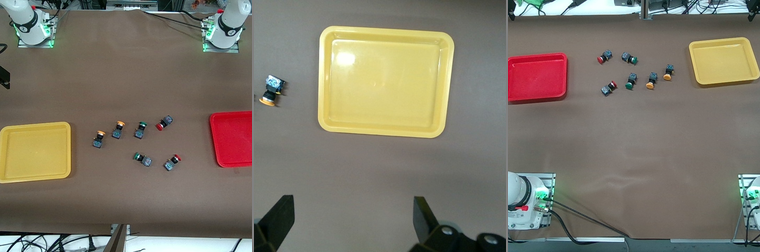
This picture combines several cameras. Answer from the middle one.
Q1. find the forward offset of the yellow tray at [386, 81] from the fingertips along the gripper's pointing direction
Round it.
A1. About 40 centimetres.

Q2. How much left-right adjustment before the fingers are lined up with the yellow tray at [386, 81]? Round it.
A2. It's 6 centimetres right.

